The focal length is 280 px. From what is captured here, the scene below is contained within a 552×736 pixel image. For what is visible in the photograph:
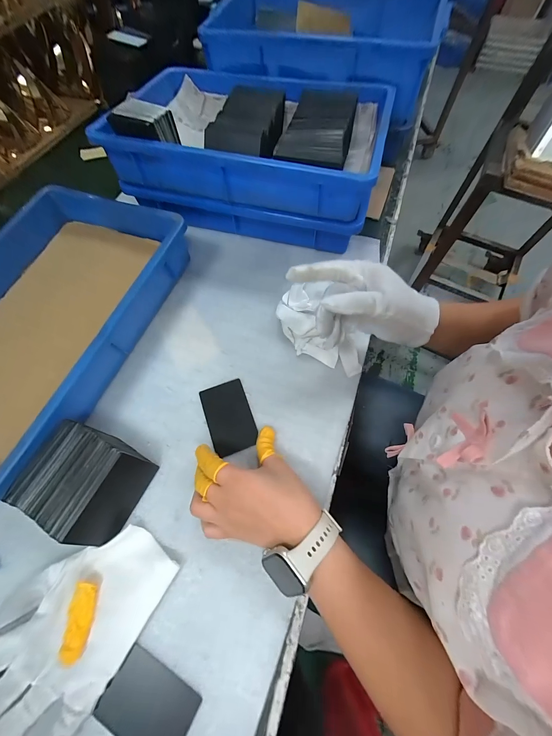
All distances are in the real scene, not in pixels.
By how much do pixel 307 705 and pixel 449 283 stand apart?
4.355 feet

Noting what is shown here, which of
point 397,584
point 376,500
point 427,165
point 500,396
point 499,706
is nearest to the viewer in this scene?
point 499,706

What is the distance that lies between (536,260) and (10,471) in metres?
1.629

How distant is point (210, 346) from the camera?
36.9 cm

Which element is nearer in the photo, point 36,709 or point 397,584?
point 36,709

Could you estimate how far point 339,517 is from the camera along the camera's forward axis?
44.6cm

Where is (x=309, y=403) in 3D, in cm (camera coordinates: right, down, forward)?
(4.1, 4.3, 33.3)

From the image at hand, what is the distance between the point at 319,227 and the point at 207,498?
0.355 metres

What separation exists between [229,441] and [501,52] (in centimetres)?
266.7

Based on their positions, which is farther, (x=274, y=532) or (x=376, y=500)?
(x=376, y=500)

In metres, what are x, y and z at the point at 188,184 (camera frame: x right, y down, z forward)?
(-0.118, -0.246, 0.372)

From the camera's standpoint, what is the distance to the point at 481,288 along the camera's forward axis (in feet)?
3.875

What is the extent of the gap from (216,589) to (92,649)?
11.0 centimetres

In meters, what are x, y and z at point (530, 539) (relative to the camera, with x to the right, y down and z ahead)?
(0.128, 0.086, 0.140)

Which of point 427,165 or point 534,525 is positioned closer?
point 534,525

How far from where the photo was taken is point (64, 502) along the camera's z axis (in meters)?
0.252

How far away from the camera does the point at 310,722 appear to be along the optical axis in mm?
366

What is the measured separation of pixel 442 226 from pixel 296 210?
47.80 inches

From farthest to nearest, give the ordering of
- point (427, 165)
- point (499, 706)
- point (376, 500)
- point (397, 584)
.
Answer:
point (427, 165), point (376, 500), point (397, 584), point (499, 706)

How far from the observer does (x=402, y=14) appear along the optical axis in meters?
0.417

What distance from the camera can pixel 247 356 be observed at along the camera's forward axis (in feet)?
1.194

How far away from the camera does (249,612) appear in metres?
0.257

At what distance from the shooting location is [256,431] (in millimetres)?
322
